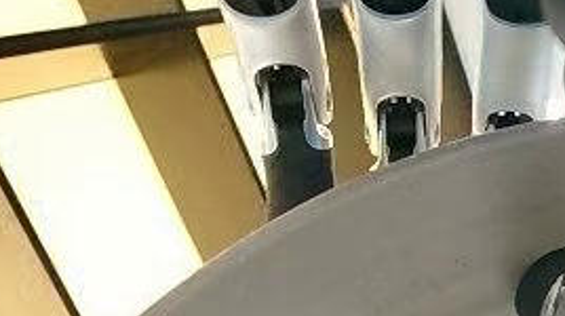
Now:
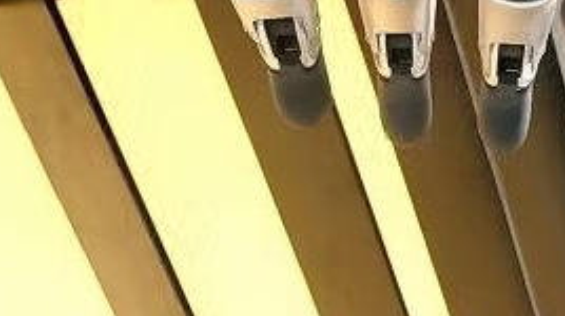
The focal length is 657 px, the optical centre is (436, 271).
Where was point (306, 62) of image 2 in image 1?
moved
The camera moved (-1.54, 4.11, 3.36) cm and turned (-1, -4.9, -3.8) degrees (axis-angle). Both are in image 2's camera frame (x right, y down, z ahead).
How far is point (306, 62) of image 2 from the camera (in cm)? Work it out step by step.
Same point in image 1: it moved, so can't triangulate
Depth ≈ 14.2 cm
